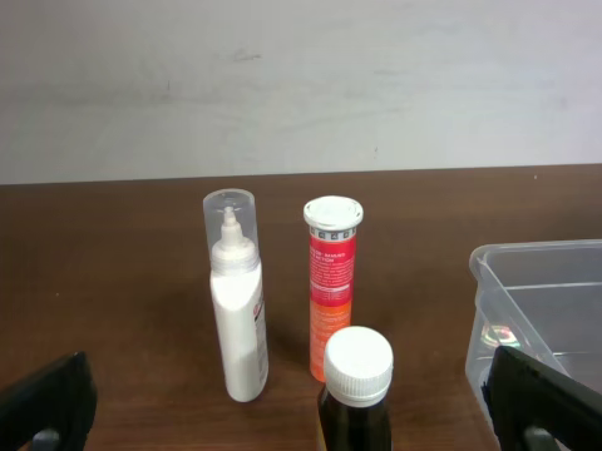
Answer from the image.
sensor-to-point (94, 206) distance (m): 0.551
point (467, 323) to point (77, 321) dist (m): 0.341
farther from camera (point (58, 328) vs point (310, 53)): point (310, 53)
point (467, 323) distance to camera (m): 0.347
